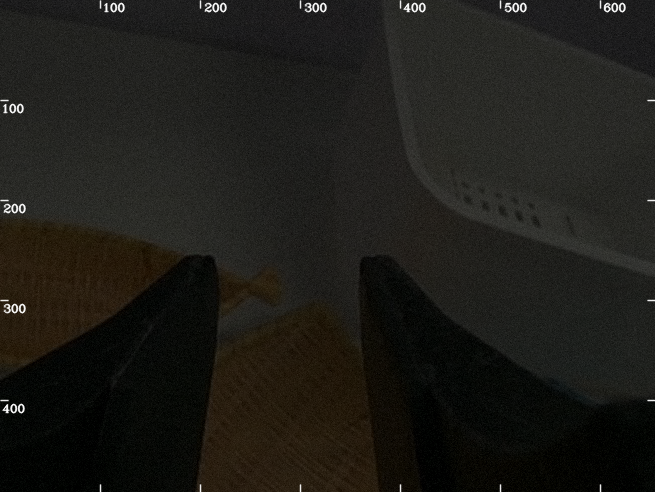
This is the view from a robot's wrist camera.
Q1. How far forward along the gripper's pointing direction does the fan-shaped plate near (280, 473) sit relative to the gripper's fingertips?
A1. Around 79 millimetres forward.

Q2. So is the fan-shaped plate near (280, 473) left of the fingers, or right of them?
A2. That's left.

